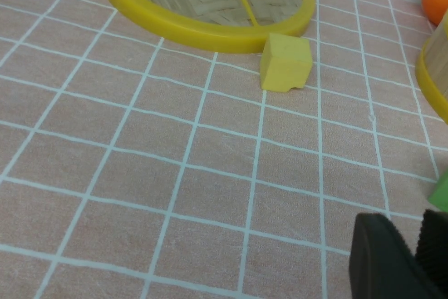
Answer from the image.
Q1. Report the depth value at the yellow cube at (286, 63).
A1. Around 13 in.

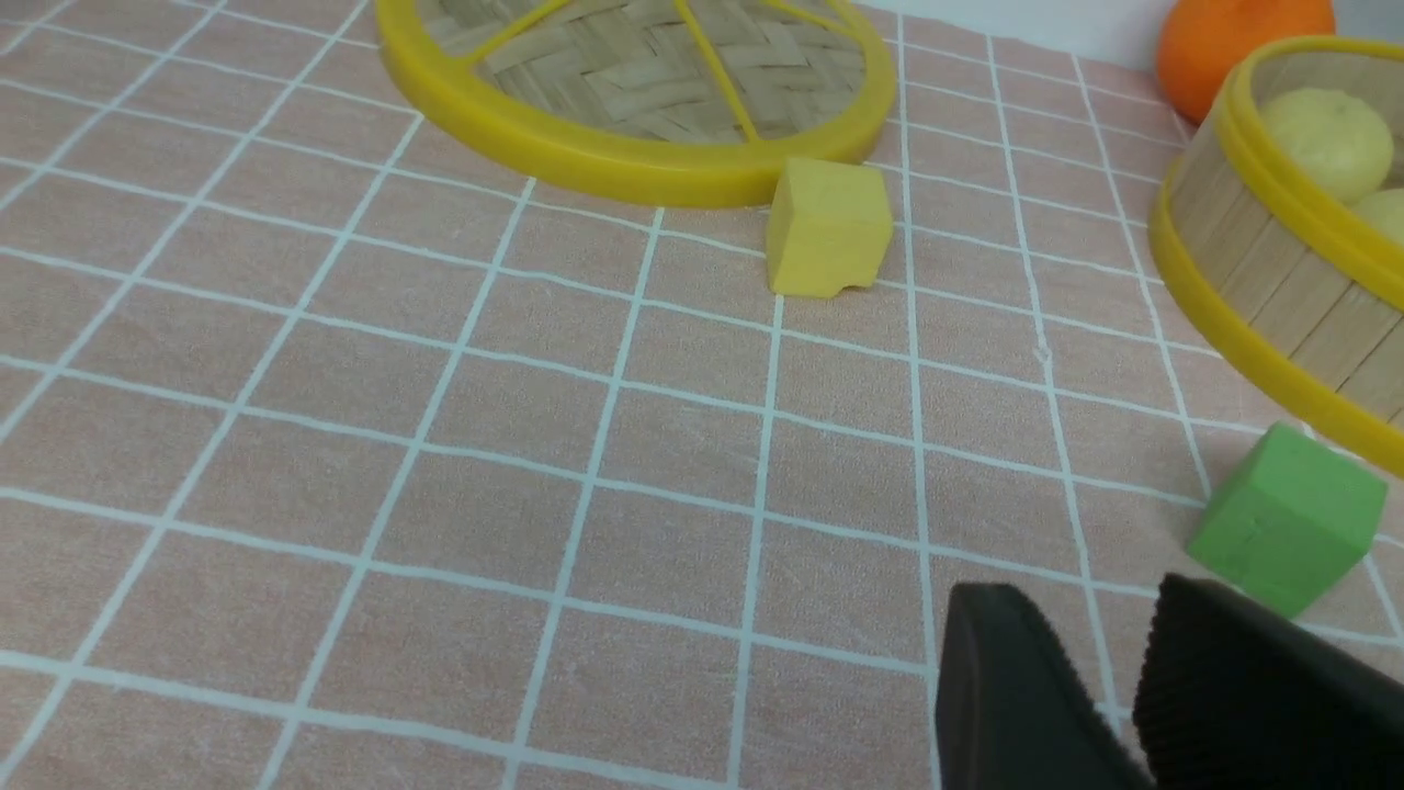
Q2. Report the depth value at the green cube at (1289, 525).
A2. Around 11 in.

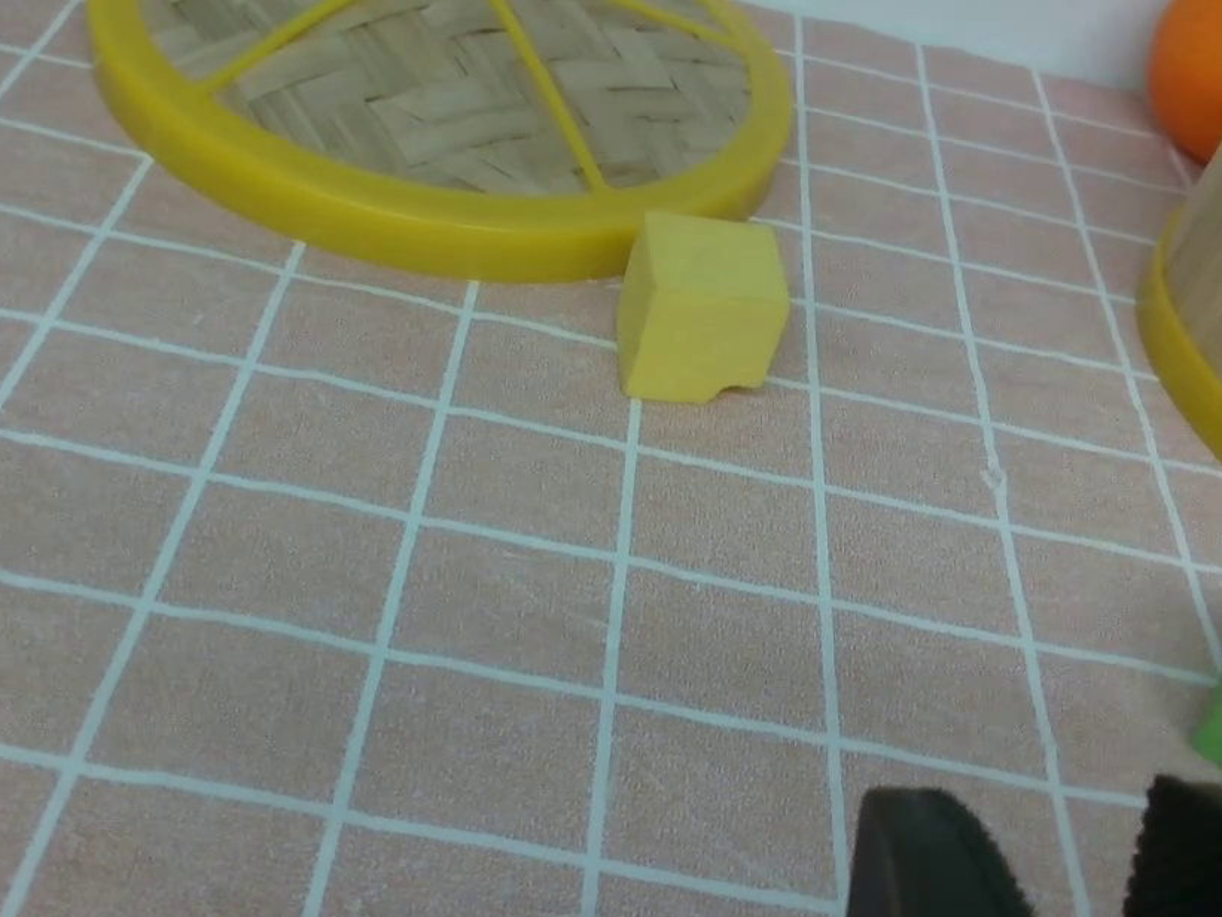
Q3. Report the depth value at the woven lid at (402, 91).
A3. Around 15 in.

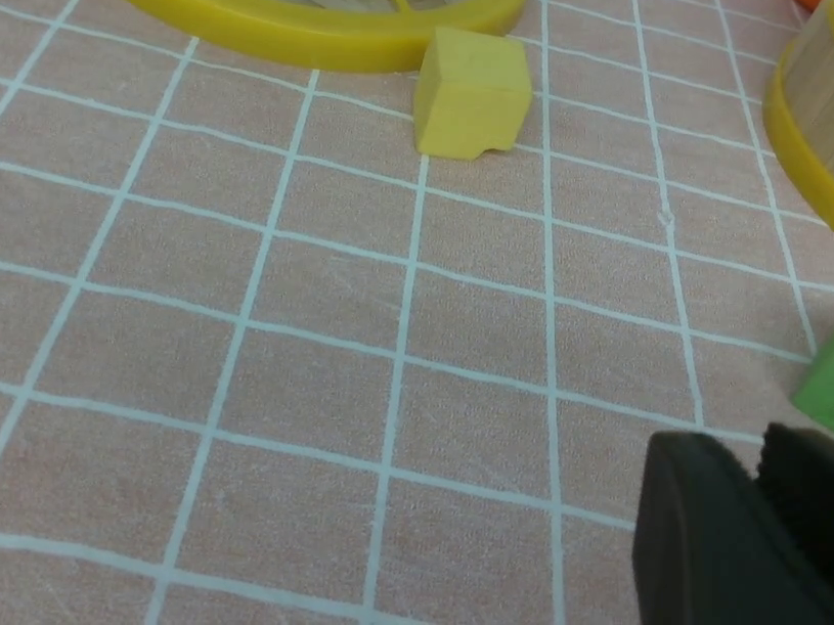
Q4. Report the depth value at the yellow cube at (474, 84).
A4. Around 13 in.

